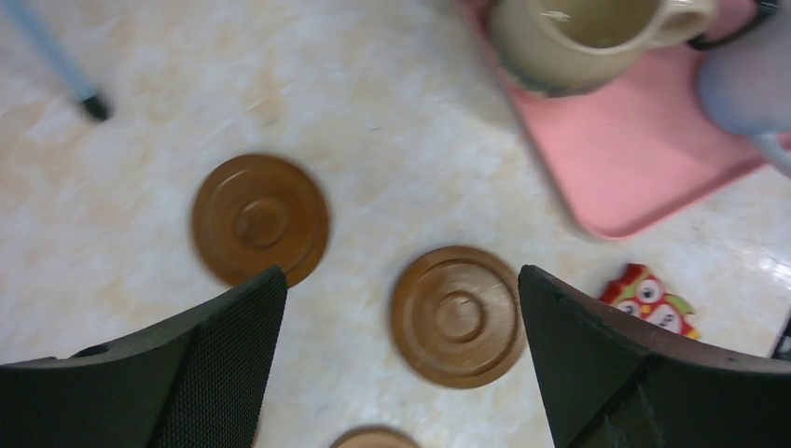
Question: In the picture, is moving to the light blue cup at pixel column 745, row 70 from the centre a move towards or away from the left edge?
Answer: Away from.

Question: In a left-right mirrored copy of the photo, which side of the beige cup at pixel column 567, row 44 is the light blue cup at pixel column 745, row 70 on, right or left?
Answer: Left.

